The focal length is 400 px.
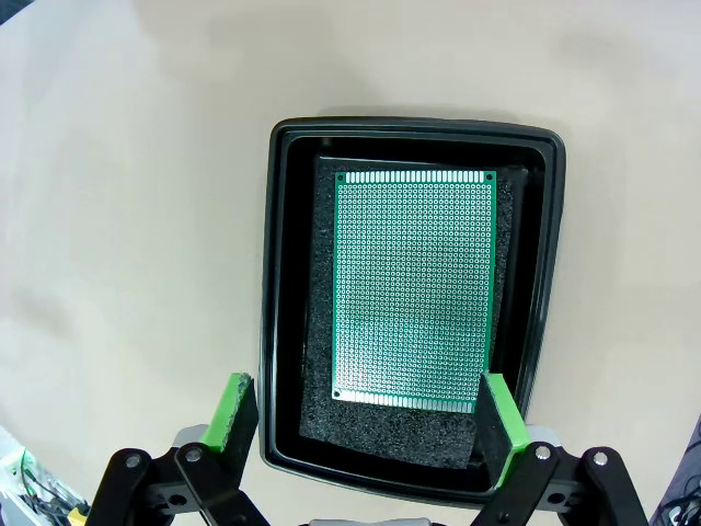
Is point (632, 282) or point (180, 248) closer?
point (632, 282)

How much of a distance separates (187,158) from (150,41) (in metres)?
0.116

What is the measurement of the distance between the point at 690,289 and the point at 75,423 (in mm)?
514

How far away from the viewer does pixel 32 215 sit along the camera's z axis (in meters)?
0.302

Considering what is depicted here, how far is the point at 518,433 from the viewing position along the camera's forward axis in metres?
0.100

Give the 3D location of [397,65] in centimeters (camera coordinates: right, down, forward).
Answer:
(2.5, -11.4, 19.7)

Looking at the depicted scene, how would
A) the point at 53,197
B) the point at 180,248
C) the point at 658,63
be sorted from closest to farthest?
the point at 658,63, the point at 180,248, the point at 53,197

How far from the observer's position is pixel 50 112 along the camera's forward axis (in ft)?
0.934

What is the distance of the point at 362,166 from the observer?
194mm

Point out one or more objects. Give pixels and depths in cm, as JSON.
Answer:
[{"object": "PCB", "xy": [413, 287], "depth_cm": 19.4}, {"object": "shallow black tray", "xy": [268, 330], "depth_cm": 19.8}]

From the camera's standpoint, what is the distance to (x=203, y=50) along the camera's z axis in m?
0.230

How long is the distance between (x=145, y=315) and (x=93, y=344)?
8.0 cm

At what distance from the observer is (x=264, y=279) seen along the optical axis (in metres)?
0.196

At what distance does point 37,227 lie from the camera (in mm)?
299

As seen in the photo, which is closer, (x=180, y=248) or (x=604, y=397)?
(x=604, y=397)

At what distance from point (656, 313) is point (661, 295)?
0.010m

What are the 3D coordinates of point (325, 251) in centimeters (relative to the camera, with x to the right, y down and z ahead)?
(-1.4, -1.0, 20.3)

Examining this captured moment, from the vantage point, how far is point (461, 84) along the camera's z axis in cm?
18.8
